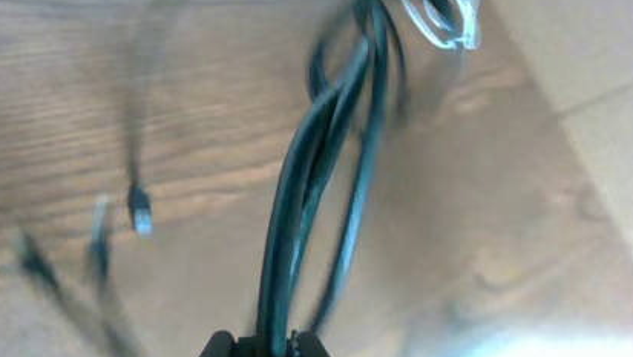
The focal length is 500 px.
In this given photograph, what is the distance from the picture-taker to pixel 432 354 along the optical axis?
0.505 meters

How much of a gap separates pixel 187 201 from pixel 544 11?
723mm

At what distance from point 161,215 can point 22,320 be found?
123mm

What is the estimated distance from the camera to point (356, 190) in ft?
1.717

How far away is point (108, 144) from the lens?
37.4 centimetres

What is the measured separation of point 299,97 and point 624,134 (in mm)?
585

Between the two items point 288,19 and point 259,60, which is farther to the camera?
point 288,19

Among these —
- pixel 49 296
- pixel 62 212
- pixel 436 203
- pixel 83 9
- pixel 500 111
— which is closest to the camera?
pixel 49 296

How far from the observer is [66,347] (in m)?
0.306

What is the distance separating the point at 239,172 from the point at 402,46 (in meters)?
0.345

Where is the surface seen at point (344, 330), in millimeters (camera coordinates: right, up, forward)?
(24, -136, 448)

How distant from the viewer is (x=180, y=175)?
1.323 feet

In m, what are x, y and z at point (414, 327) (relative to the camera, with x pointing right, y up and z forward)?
(0.096, -0.147, 0.502)

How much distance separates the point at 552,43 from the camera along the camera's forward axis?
86.3 cm

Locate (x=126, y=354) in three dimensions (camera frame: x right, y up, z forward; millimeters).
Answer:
(-130, -121, 327)

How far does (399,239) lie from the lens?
1.759ft

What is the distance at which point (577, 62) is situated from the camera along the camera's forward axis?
0.846m

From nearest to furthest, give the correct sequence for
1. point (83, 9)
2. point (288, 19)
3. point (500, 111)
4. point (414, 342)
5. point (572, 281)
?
point (83, 9) < point (414, 342) < point (288, 19) < point (572, 281) < point (500, 111)

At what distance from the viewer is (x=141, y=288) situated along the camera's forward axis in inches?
13.79

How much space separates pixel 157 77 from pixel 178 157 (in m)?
0.076

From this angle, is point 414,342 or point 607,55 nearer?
point 414,342

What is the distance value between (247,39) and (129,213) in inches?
9.16

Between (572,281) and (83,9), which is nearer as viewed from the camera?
(83,9)
